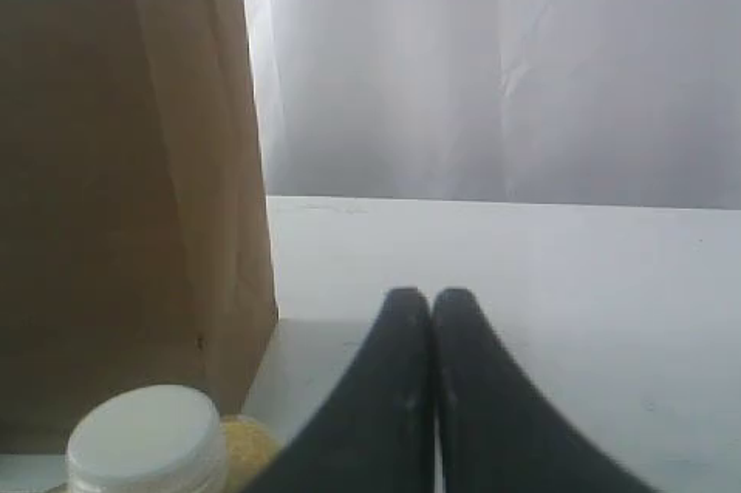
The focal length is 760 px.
How far in front of the end effector tip, along its axis, is the bag at (x=96, y=240) in centimetres? Digits only. 24.2
Which side of the fingers is the bag at (x=96, y=240) on, and how far over in centimetres? Digits only. Positive means right. -15.7
